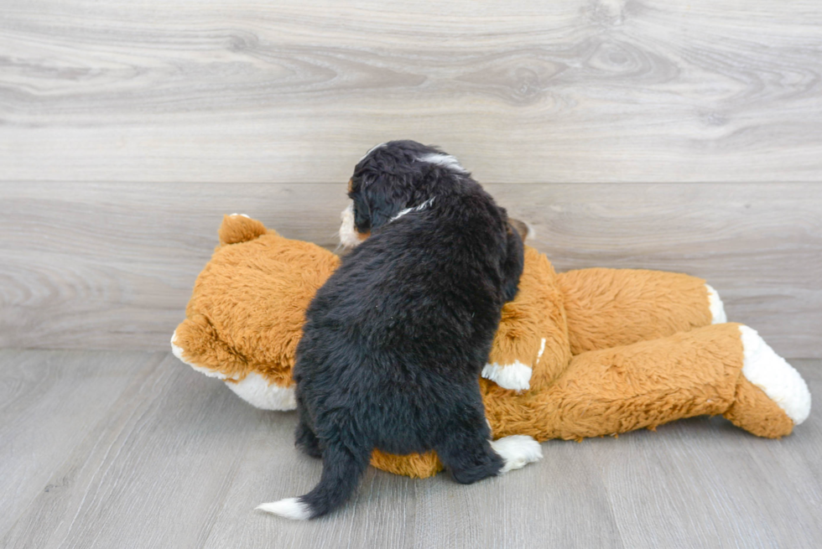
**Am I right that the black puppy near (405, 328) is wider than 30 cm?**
no

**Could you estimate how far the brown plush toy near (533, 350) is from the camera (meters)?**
0.856 m.

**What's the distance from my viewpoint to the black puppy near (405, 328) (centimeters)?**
77.3 cm from the camera.

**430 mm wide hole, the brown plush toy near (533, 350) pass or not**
yes

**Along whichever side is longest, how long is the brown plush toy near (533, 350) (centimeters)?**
Maybe 64.6 cm.

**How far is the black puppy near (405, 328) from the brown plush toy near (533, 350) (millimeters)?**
Around 155 mm.

